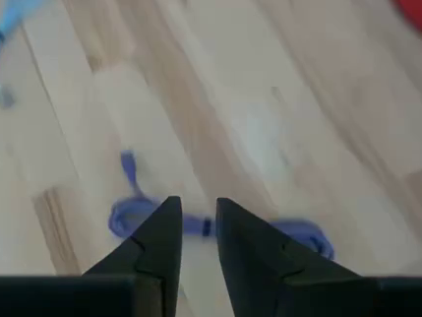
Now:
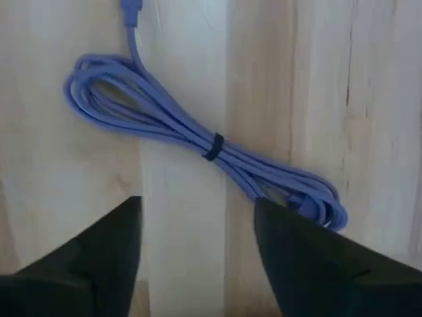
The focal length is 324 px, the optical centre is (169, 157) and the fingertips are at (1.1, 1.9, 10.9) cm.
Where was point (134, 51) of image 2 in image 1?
[138, 191]
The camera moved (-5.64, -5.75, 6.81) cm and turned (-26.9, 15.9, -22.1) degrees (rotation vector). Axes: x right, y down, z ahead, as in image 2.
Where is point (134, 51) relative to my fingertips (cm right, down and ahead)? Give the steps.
In image 1: (138, 191)
Lens distortion: small
With the camera's turn undone = (138, 191) rotated by (26.9, -15.9, 22.1) degrees = (57, -4)
Shift in x = 57 - 134 = -77 px
Pixels from centre = 57 - 169 = -112 px
Depth = (focal length * move right - pixels from centre * move ahead) / shift = (324 * (-5.64) - (-112) * 6.81) / (-77) = (-1827.36 - (-762.72)) / (-77) = -1064.64 / (-77) = 13.8 cm
Right of the camera = (x - centre x) * depth / focal length = (134 - 169) * 13.8 / 324 = -1.5 cm
Down from the camera = (y - centre y) * depth / focal length = (51 - 157) * 13.8 / 324 = -4.5 cm
From the fingertips = (right, down, depth) - fingertips = (-1.5, -4.5, 13.8) - (1.1, 1.9, 10.9) = (-2.6, -6.4, 2.9) cm
Would the fingertips close on that exact spot? no
